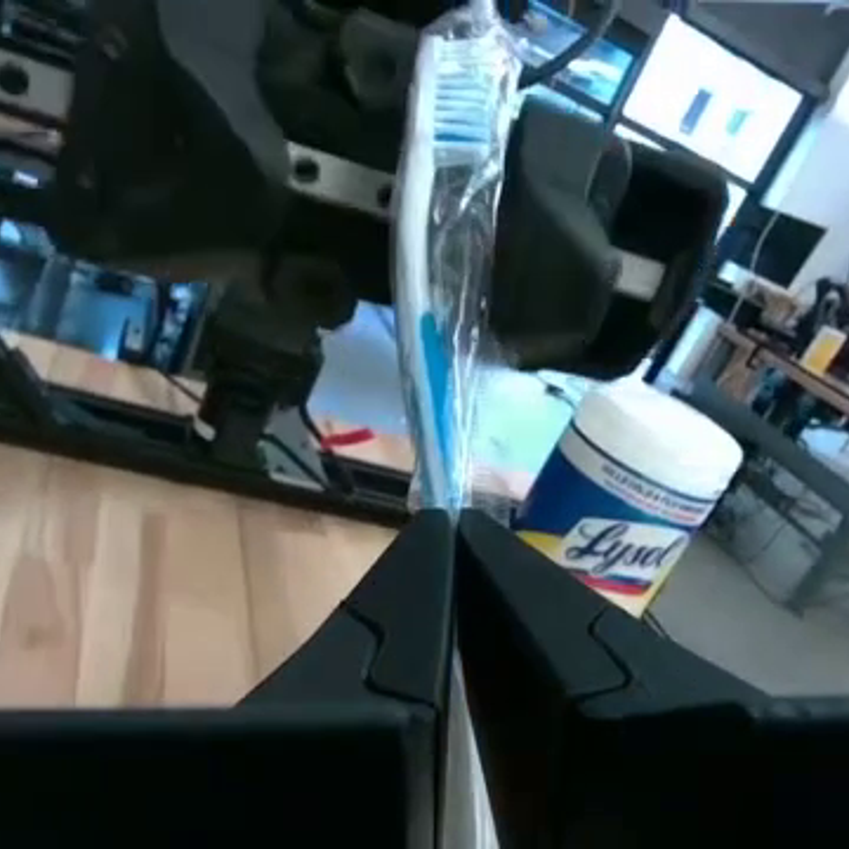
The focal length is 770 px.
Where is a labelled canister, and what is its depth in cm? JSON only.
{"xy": [645, 461], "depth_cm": 45.3}
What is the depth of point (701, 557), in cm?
317.4
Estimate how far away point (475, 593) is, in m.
0.09
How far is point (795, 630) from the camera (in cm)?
293.5
